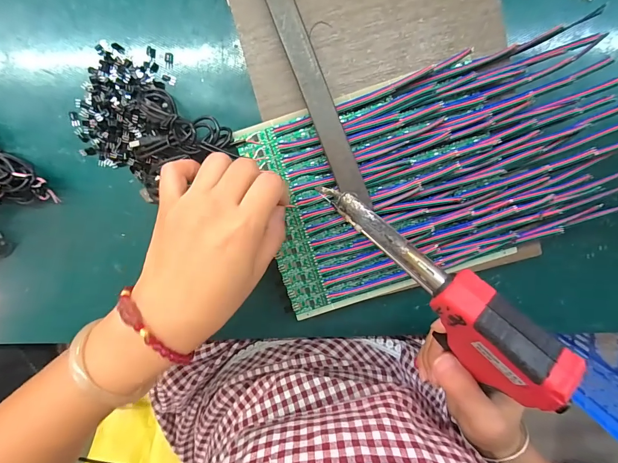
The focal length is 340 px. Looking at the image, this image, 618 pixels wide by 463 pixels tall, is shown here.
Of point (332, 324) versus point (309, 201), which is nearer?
point (309, 201)

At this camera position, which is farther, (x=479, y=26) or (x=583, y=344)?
(x=583, y=344)

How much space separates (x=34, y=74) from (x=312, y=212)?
10.48 inches

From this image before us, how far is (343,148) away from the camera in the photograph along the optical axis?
0.253 metres

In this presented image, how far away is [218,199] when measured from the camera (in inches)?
8.31

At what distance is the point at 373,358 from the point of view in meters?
0.374

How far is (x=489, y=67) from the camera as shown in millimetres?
258

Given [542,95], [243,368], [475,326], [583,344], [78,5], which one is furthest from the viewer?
[583,344]

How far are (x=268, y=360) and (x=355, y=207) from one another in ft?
0.724

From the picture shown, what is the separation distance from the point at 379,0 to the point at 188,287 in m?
0.251

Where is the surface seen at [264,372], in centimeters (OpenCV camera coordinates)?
(-4.7, 15.0, 35.8)

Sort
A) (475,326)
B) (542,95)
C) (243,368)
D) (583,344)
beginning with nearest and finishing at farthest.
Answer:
(475,326)
(542,95)
(243,368)
(583,344)

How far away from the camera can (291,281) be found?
28.8cm

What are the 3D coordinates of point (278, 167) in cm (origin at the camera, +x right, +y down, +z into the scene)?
(-2.5, -5.2, 27.5)

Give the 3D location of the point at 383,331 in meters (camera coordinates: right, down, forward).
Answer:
(0.074, 0.098, 0.330)

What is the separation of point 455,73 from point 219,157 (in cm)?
19.0

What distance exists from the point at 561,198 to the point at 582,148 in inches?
1.54

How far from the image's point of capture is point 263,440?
246mm

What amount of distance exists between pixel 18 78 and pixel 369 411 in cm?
40.1

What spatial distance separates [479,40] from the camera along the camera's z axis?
0.260 meters

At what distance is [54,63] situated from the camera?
29.0cm

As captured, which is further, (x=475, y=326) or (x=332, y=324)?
(x=332, y=324)

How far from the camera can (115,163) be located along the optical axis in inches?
11.92
